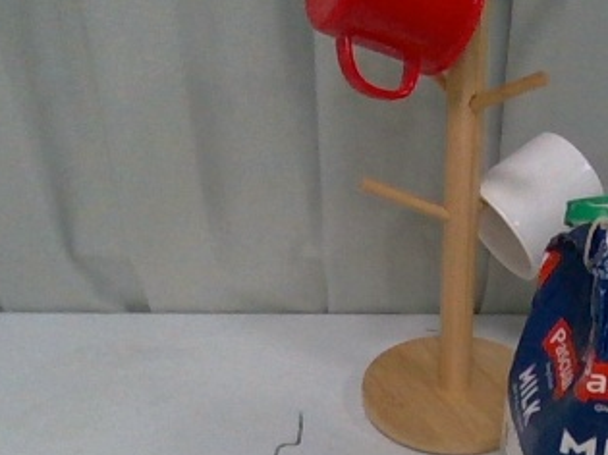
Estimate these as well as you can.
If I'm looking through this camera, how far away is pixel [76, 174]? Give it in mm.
About 587 mm from the camera.
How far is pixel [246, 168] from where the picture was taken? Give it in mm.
I'd say 562 mm.
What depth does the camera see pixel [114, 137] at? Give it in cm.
I'd say 55.5 cm.
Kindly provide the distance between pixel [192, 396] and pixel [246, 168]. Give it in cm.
It's about 16.4 cm.
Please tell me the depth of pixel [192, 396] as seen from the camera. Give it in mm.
That's 547 mm.
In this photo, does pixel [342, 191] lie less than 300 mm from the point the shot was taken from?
No
